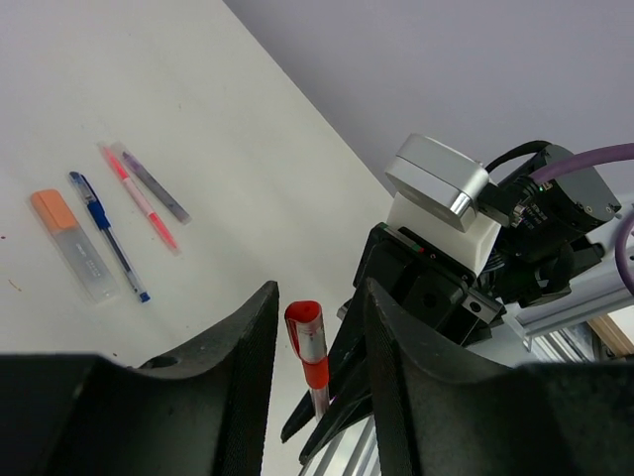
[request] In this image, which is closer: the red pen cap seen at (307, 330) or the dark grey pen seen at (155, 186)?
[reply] The red pen cap
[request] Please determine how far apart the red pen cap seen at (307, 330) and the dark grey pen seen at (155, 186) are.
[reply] 0.370 m
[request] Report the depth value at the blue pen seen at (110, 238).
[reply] 0.380 m
